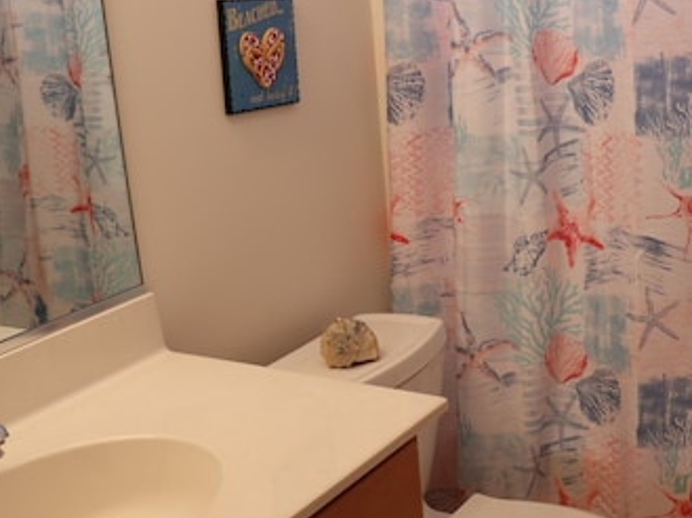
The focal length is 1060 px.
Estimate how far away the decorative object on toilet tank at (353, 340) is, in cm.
190.5
